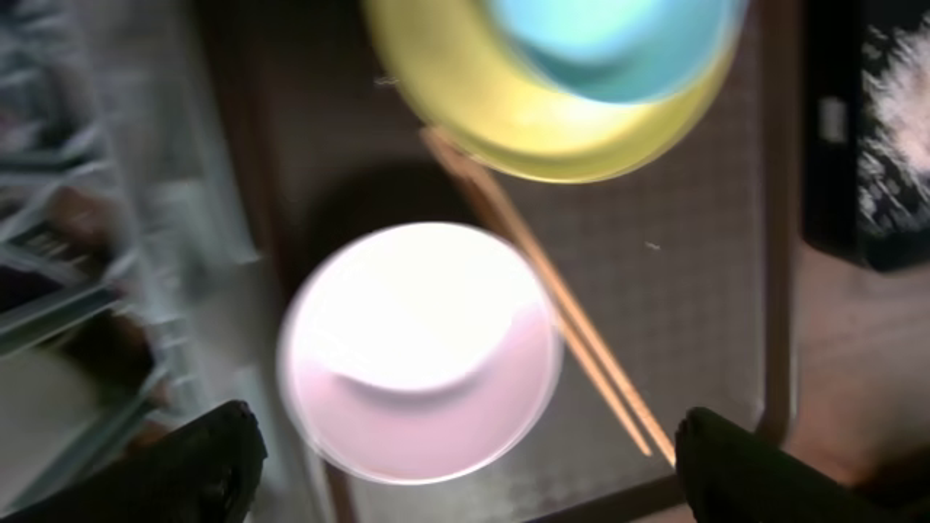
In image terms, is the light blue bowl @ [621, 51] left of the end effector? No.
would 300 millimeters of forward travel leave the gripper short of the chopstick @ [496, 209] No.
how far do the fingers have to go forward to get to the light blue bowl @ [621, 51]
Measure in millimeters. 196 millimeters.
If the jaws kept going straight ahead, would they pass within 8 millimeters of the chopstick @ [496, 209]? No.
